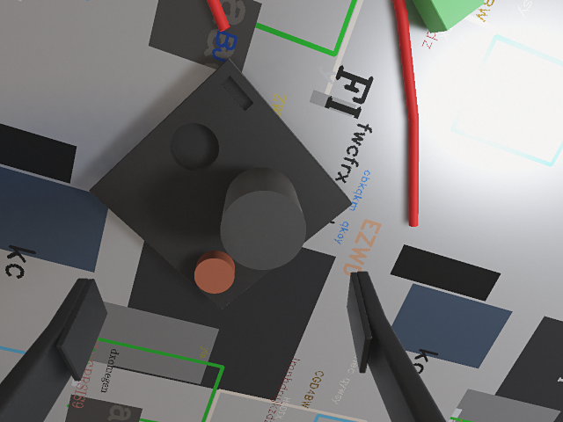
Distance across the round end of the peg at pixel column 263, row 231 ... 4 cm
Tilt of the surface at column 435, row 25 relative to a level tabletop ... 90 deg
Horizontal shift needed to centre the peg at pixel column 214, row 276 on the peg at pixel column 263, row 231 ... 5 cm
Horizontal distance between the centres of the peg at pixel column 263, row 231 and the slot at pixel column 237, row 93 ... 7 cm
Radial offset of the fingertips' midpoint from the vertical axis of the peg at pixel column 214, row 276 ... 5 cm
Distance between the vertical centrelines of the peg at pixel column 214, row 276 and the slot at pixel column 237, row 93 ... 11 cm
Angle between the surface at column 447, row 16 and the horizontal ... 0 deg
